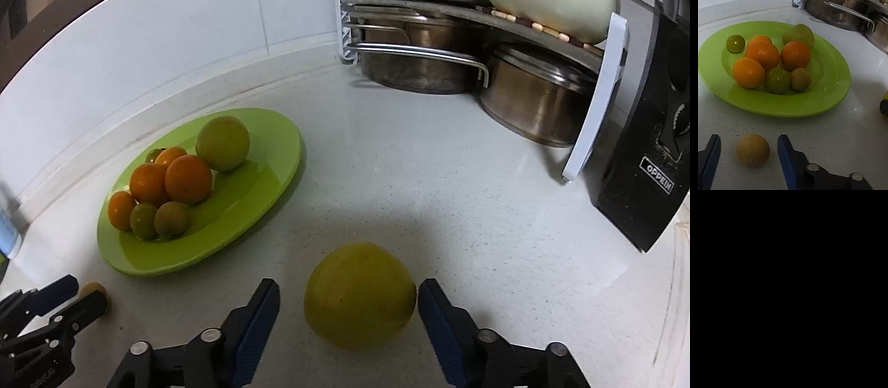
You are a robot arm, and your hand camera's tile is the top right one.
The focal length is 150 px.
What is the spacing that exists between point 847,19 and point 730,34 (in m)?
0.329

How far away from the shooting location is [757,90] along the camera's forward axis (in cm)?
16.5

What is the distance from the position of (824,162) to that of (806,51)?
5.26 inches

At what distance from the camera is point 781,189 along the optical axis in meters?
0.115

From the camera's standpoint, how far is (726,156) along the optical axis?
12.0cm

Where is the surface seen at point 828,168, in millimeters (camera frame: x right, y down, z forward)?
(38, 69, 137)

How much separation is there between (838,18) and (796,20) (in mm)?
125

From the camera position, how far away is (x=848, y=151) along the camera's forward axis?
0.154 m

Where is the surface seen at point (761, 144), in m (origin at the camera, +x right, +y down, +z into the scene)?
(-0.024, 0.039, 0.116)

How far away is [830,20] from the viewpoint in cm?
40.2

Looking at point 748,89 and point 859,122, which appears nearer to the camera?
point 748,89

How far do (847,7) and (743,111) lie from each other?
0.386 metres

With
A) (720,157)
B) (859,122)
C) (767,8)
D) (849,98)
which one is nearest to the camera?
(720,157)

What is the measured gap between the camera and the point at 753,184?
0.111 m

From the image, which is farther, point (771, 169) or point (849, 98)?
point (849, 98)

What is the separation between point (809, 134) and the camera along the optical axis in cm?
15.8

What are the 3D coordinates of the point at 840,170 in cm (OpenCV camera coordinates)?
(5.3, 7.3, 13.8)

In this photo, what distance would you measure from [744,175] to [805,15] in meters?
0.439

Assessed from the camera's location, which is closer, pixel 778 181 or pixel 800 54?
pixel 778 181

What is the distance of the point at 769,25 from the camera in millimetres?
277

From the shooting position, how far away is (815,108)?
0.160 m

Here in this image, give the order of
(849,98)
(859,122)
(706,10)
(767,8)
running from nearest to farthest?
1. (859,122)
2. (849,98)
3. (706,10)
4. (767,8)

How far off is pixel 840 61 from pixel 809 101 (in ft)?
0.356
